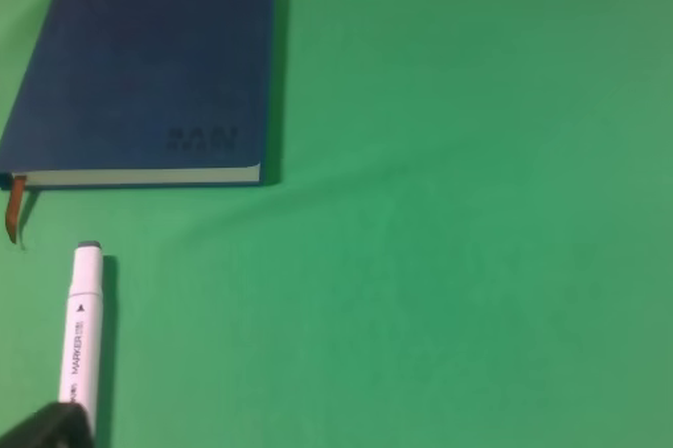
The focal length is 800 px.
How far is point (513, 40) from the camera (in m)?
0.584
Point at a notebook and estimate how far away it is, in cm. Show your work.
Position in the image: (143, 90)
Opposite edges: (23, 76), (268, 71)
Size in pixels = sqrt((268 - 23)^2 + (76 - 71)^2) = 245 px
Real size: about 15.6 cm
Distance = focal length * real size / size in pixels = 800 * 15.6 / 245 = 50.9 cm
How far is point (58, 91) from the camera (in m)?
0.513
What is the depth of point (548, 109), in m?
0.536
